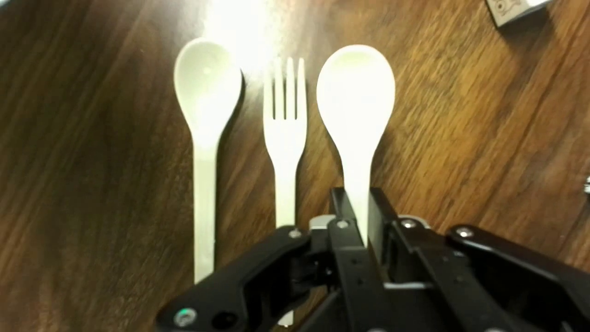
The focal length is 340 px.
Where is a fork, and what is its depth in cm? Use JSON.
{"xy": [283, 116], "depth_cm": 19.4}
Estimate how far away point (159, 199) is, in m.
0.198
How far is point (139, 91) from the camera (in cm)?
19.5
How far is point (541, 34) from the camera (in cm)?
19.9
